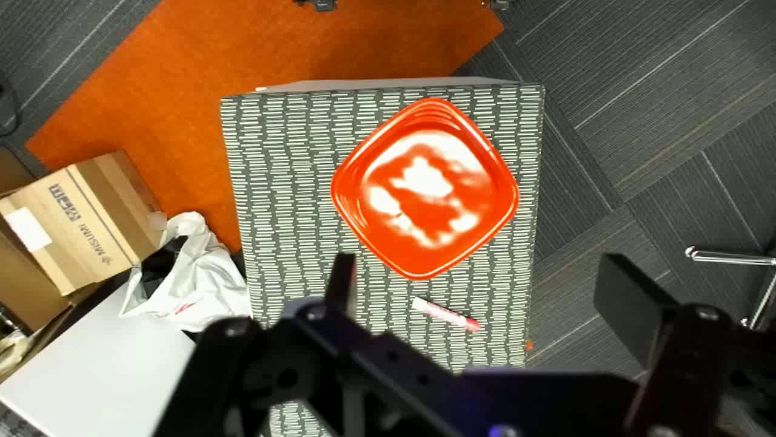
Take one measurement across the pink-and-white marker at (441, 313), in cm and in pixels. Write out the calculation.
Physical size ≈ 13.1 cm
Edges: (412, 301), (479, 329)
Size in the image = √((479 − 412)² + (329 − 301)²) = 73 px
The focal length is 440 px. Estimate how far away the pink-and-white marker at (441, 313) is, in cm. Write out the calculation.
Distance from the camera = focal length × physical size / size in the image = 440 × 13.1 / 73 = 79.0 cm
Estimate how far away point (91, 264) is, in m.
1.126
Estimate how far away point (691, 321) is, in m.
0.111
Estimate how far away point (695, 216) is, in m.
1.319
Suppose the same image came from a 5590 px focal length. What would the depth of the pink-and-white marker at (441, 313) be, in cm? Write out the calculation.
Distance from the camera = focal length × physical size / size in the image = 5590 × 13.1 / 73 = 1003.1 cm
